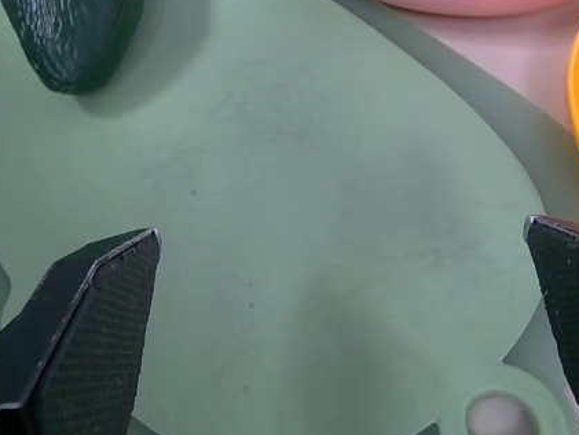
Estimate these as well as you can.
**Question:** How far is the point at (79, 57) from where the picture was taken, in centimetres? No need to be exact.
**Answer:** 21 cm

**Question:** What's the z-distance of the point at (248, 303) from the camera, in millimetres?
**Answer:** 173 mm

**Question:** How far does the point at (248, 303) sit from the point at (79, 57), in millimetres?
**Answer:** 122 mm

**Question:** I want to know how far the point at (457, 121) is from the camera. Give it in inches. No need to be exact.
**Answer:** 8 in

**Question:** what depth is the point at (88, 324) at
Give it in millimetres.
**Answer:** 69 mm

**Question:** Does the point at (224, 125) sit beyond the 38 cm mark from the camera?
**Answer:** no

